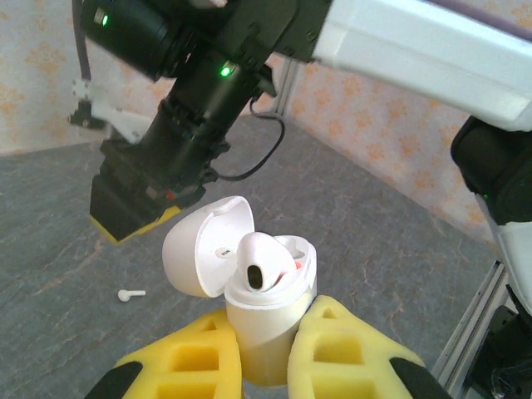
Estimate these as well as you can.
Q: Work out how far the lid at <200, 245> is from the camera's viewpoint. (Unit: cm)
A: 8.1 cm
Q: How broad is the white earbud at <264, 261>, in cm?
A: 1.3 cm
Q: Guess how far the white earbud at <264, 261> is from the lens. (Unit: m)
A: 0.076 m
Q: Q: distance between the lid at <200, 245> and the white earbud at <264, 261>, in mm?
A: 17 mm
